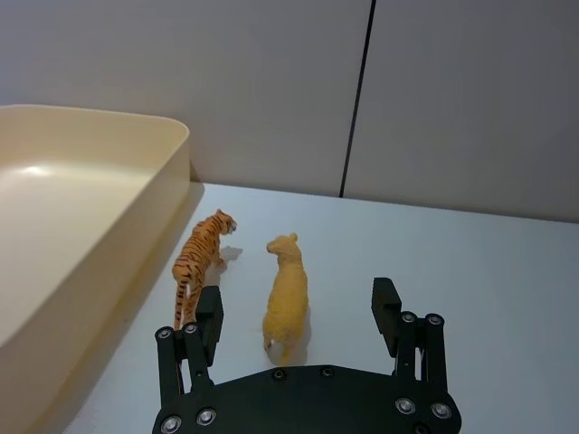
1. What's the depth to the yellow toy animal at x=286, y=303?
1) 0.33 m
2) 0.24 m
3) 0.47 m
4) 0.67 m
2
2. Tell me the distance from the viewpoint to point x=381, y=115.
1) 0.95 m
2) 0.60 m
3) 0.38 m
3
3. What's the additional depth of the cream storage box at x=136, y=126 compared with the white table at x=471, y=271?
1) 0.06 m
2) 0.09 m
3) 0.04 m
1
4. Roughly how far is point x=239, y=174 from the toy tiger at x=201, y=258 in the actual scene?
1) 0.06 m
2) 0.11 m
3) 0.35 m
4) 0.20 m
4
5. closer one? the toy tiger at x=201, y=258 / point x=330, y=198
1) the toy tiger at x=201, y=258
2) point x=330, y=198
1
